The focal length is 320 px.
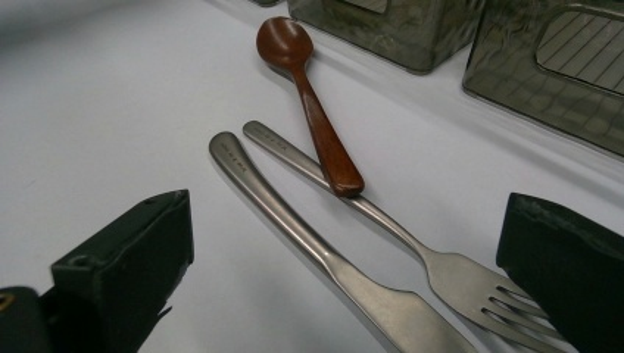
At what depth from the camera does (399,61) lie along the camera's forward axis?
22.2 cm

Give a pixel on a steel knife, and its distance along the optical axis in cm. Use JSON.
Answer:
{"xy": [295, 224], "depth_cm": 15.1}

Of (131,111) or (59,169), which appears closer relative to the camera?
(59,169)

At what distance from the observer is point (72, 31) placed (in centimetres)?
32.2

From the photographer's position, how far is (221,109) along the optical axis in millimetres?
214

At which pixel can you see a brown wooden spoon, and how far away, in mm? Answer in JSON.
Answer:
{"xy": [305, 96], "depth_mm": 199}

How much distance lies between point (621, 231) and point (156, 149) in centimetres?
23.9

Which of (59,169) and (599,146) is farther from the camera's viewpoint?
(59,169)

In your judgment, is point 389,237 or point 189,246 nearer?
point 189,246

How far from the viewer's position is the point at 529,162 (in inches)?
6.32

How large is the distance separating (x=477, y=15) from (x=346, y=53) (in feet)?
0.304

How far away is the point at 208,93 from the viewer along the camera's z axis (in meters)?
0.228

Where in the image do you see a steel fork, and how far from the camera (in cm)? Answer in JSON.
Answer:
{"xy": [456, 275], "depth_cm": 12.9}

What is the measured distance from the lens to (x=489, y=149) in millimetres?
169

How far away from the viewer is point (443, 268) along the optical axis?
13.1 centimetres

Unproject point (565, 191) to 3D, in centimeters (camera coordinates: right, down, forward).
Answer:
(11.8, 0.7, 14.8)

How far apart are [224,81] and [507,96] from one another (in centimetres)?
18.5

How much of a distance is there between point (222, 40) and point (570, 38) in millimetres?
239

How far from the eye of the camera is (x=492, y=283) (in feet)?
0.411

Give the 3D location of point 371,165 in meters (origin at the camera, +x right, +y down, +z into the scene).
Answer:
(0.032, -0.006, 0.170)
